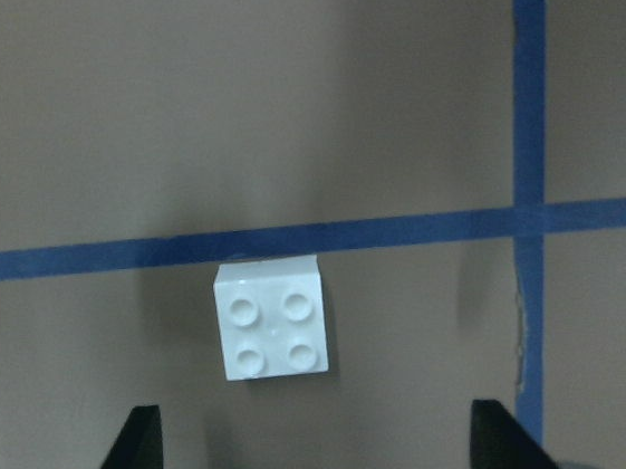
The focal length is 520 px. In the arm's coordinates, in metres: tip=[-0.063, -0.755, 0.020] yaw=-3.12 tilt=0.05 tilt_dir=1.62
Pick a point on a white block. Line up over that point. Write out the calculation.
White block: pixel (270, 303)
Going straight down, the gripper lands at: (307, 382)
Error right in the image ≈ -0.012 m
Error up in the image ≈ 0.035 m
Image right, in the arm's axes = (cos(yaw), sin(yaw)) = (cos(-3.12), sin(-3.12)) = (-1.000, -0.022)
Image up, in the arm's axes = (-sin(yaw), cos(yaw)) = (0.022, -1.000)
Move = error right × image right + error up × image up = -0.012 × (-1.000, -0.022) + 0.035 × (0.022, -1.000) = (0.013, -0.035) m
Goal = tip + move = (-0.063, -0.755) + (0.013, -0.035) = (-0.050, -0.790) m
Length of the move = √(0.013² + (-0.035)²) = 0.037 m
Lined up before moving (within 0.02 m)? 0.037 ≥ 0.02, so no
